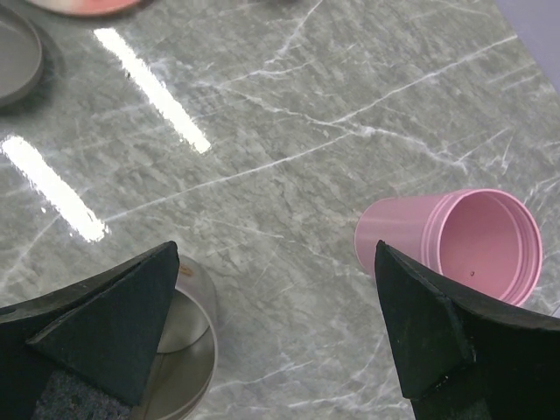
### If you want to line up with the cup at pixel [477, 236], is it a left or a right move?
right

### do i go right to grab the grey lid at pixel [20, 43]?
No.

### Could you estimate how far the grey lid at pixel [20, 43] is from the camera? Use cm.
34.3

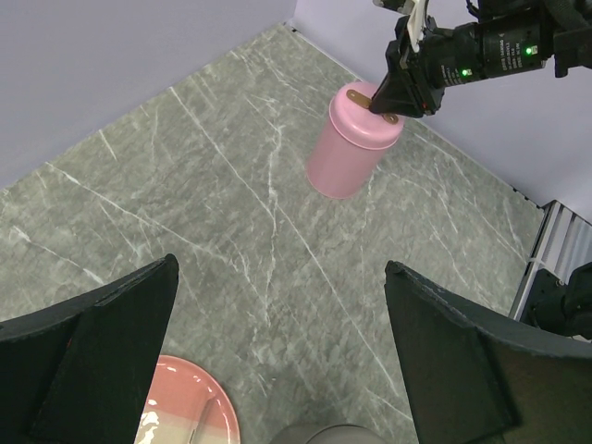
### If you want to line up with the pink plate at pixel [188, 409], is it a left or a right move?
left

### Could you estimate how far the pink plate is from the camera? Use cm.
41.9

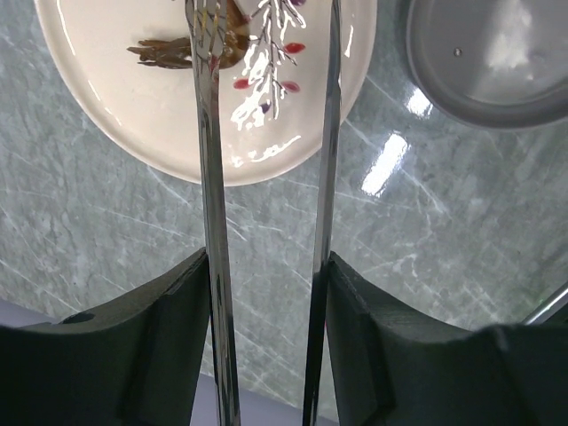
### If you want to line up with the plate at pixel [143, 106], is it a left or a right move?
left

### Could you estimate how far the plate at pixel [143, 106] is from the camera? Use cm.
24.5

